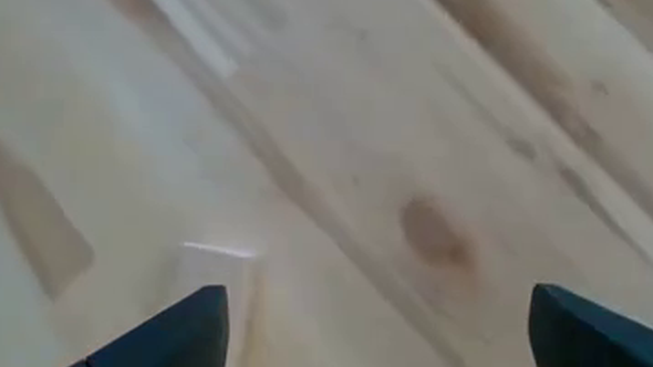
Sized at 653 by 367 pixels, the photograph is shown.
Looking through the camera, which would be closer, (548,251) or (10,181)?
(548,251)

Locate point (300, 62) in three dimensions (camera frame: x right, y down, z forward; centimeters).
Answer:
(-1.1, -5.1, 25.7)

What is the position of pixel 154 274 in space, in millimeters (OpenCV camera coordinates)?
(-76, 40, 259)

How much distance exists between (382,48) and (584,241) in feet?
0.368

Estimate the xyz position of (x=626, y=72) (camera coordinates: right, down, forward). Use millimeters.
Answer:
(116, -43, 231)

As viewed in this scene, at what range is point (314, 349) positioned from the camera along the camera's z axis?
0.242 m

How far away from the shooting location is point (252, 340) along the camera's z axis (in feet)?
0.811

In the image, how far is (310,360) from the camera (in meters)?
0.242

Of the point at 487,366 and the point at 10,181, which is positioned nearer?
the point at 487,366

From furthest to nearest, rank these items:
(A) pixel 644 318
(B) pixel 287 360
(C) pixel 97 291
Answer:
(C) pixel 97 291 → (B) pixel 287 360 → (A) pixel 644 318

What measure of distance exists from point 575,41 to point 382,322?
0.444ft

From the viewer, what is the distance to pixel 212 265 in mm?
243

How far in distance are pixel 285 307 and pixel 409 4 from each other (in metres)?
0.137

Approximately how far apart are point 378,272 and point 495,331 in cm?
5.1

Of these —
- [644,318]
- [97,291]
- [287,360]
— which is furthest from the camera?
[97,291]

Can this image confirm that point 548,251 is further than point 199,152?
No

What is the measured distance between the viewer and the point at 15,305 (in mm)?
271

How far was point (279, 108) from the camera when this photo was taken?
0.842ft

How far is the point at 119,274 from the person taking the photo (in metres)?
0.262

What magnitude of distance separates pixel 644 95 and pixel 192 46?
0.619ft

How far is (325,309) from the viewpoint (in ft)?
0.797

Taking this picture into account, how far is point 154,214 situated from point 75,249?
4.1 centimetres

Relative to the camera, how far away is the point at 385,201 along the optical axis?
0.243 meters
